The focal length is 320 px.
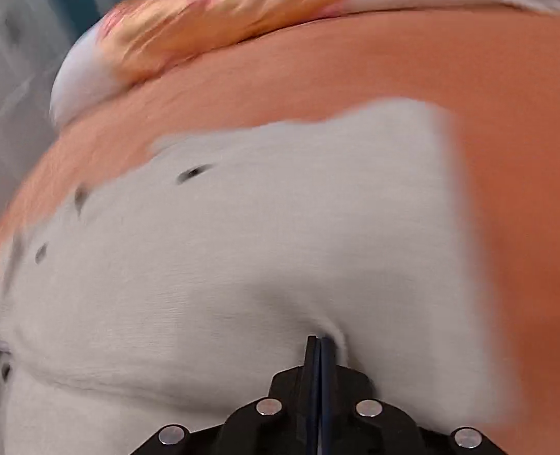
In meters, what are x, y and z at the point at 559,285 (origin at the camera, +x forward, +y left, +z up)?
(0.087, -0.110, -0.020)

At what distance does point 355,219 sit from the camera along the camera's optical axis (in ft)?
0.454

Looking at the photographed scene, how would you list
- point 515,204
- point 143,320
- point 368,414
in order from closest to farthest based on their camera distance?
point 368,414, point 515,204, point 143,320

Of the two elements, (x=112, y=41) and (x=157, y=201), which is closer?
(x=157, y=201)

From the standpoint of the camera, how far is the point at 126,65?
68.5cm

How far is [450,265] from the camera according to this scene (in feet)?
0.365

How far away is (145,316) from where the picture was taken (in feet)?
0.484

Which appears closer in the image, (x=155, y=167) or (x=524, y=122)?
(x=524, y=122)

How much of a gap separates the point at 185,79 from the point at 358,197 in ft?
1.496

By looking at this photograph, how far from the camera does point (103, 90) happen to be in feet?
2.471

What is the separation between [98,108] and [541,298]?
93.6 cm

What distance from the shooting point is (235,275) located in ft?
0.461

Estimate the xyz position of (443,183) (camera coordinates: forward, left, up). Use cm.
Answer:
(14.0, -7.9, 2.4)

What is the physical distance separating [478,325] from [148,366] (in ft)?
0.458

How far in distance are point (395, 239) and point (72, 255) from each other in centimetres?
24.7

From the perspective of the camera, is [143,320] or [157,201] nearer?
[143,320]

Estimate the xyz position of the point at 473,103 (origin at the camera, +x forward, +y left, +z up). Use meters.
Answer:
(0.182, -0.132, 0.093)

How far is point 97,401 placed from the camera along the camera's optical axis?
12.9 cm

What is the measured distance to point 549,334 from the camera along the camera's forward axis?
0.078 meters

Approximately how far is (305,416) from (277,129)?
19.1 centimetres

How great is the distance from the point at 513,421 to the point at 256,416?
0.083 meters

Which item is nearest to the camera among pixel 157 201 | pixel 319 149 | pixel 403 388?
pixel 403 388

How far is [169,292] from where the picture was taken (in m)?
0.151
